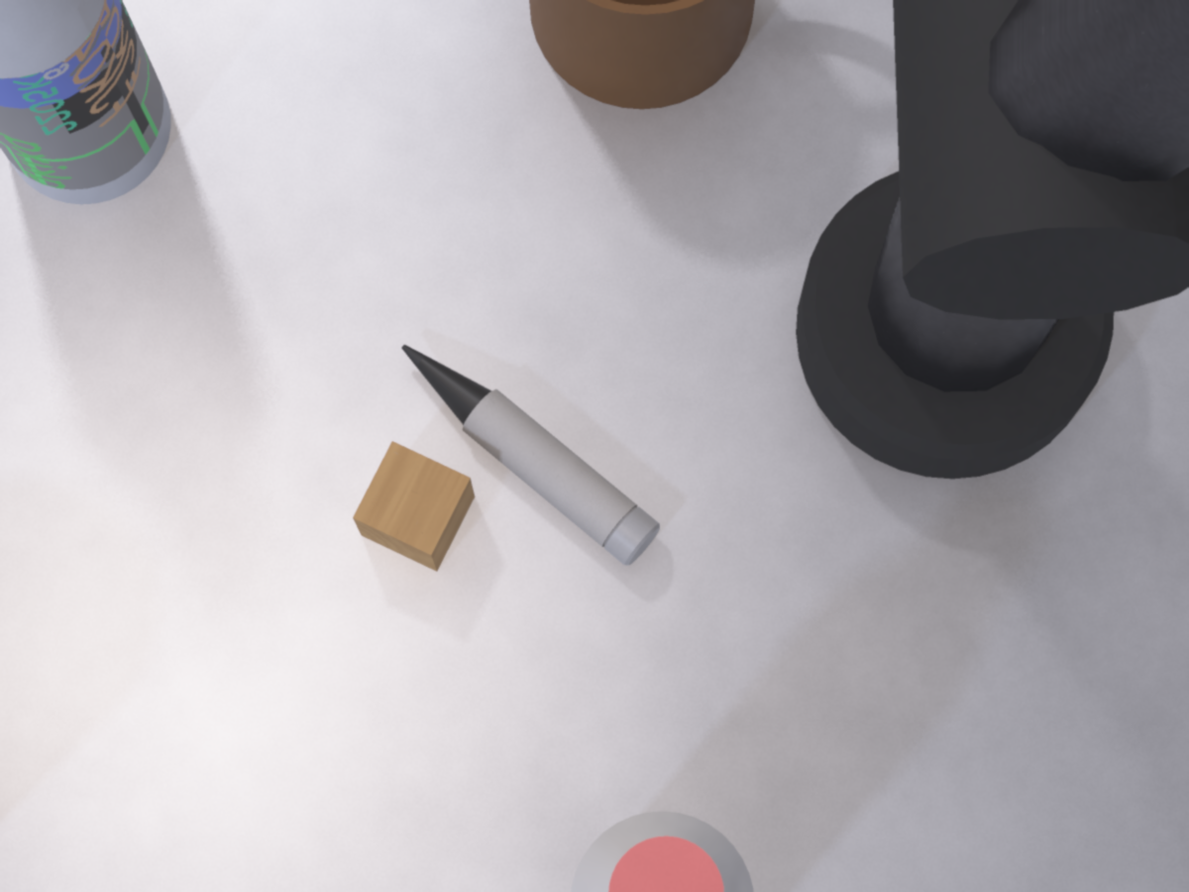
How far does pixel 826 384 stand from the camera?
77.7cm

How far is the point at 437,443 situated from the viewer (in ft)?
2.64

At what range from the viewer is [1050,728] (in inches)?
30.77

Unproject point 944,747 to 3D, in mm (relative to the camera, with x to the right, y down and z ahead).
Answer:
(113, 98, 780)

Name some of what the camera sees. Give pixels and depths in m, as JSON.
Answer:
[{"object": "marker", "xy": [542, 462], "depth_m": 0.786}]

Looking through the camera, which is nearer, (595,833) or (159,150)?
(595,833)

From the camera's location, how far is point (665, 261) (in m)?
0.82

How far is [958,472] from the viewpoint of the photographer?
0.79m

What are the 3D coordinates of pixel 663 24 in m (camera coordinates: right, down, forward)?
(0.022, -0.134, 0.765)

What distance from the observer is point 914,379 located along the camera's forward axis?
2.539ft

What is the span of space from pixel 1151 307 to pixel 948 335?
4.99 inches

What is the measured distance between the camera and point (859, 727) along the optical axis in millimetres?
782

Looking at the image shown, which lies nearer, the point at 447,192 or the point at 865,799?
the point at 865,799

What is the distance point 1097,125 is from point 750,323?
261 millimetres

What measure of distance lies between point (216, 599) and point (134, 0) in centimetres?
21.6

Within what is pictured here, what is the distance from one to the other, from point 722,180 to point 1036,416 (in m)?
0.14

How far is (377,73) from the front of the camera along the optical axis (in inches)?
32.98

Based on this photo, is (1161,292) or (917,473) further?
(917,473)
